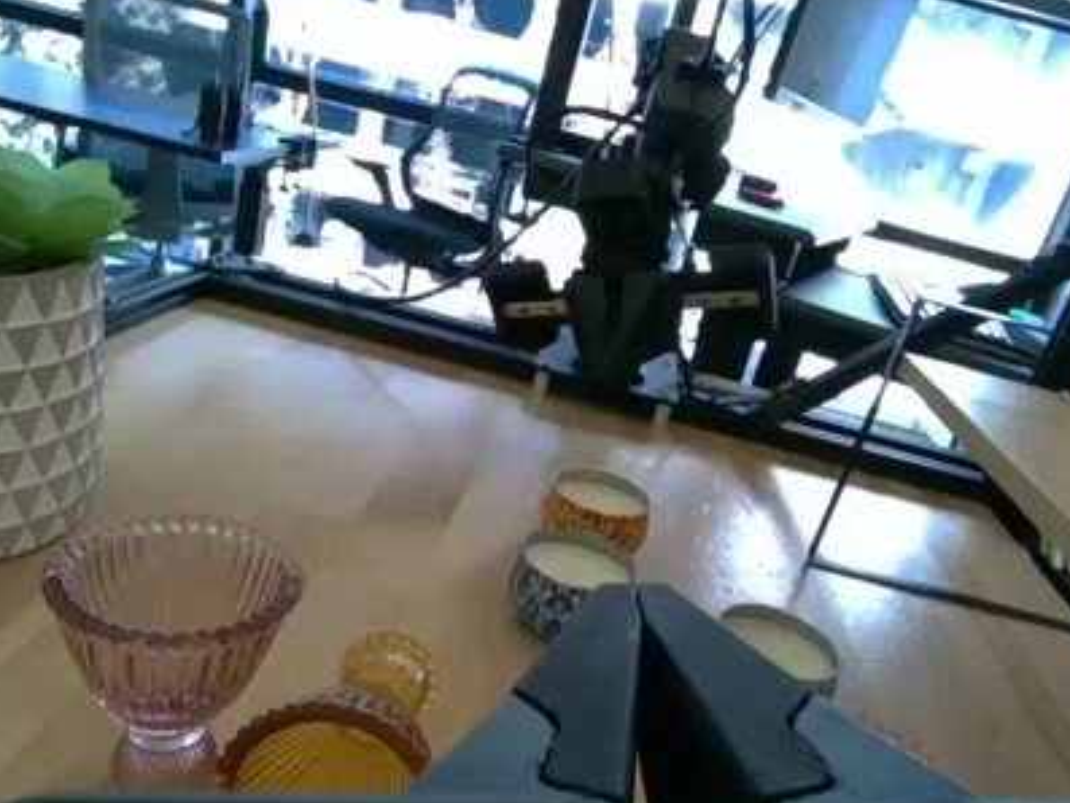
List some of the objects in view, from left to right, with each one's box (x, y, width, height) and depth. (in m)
1. pink glass goblet: [43, 515, 259, 272], 0.258 m
2. amber glass goblet: [221, 633, 216, 159], 0.251 m

